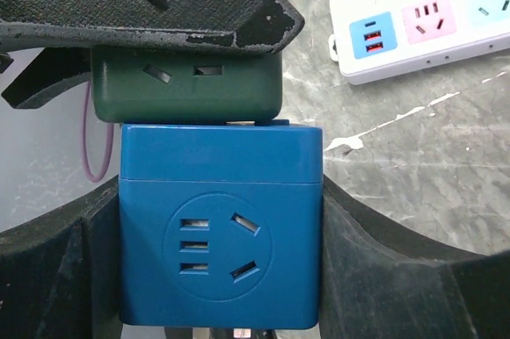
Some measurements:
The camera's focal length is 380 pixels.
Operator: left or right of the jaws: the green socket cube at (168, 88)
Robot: Left, as far as I can tell.
